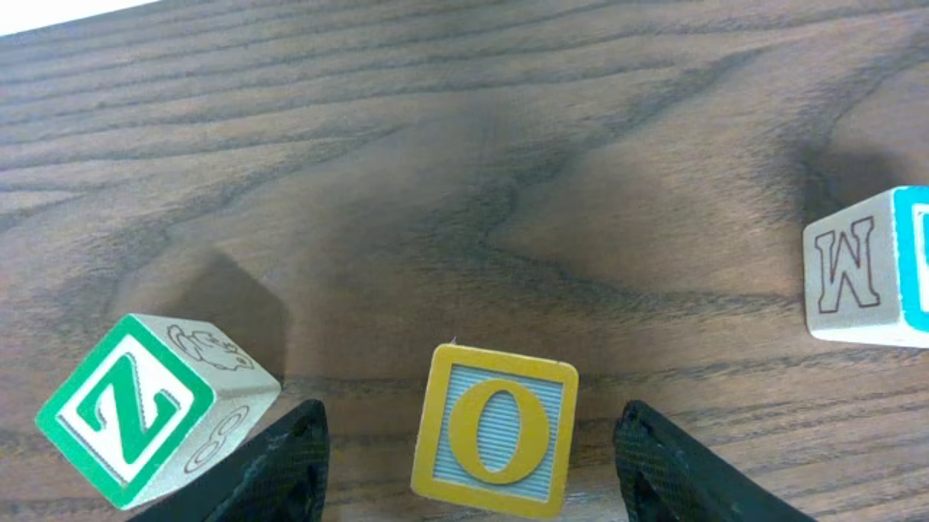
1. Vertically, in the tool's frame, how far is it from the tool tip's line to the yellow-faced block @ (501, 396), in meters? Tell me briefly.
Around 0.007 m up, I think.
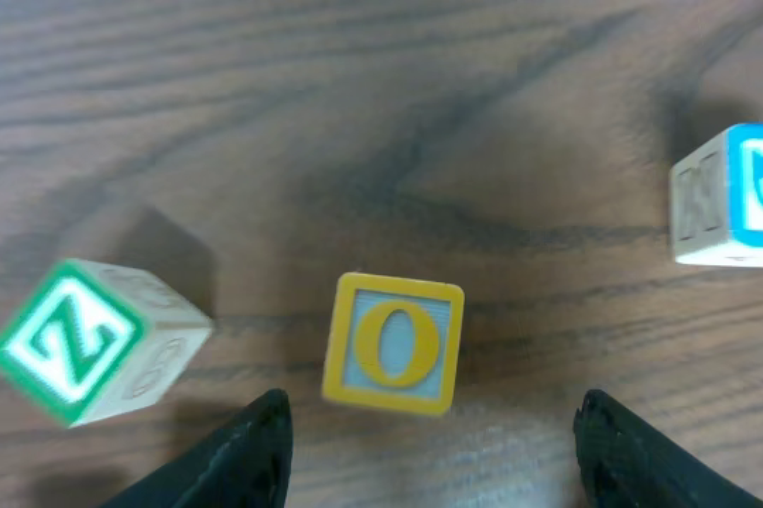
2. Vertically, in the tool's frame, how far is it from the tool tip's line to the green-lettered cube @ (98, 345), in meters? Tell me briefly.
Around 0.005 m up, I think.
